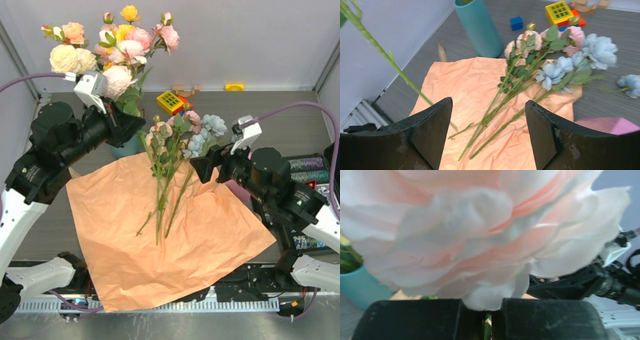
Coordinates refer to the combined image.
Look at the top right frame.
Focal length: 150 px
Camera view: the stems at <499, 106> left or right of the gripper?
right

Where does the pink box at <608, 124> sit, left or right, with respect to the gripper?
right

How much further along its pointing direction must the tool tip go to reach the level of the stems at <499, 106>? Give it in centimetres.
15.6 cm

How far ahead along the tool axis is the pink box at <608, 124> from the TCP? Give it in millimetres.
11 mm

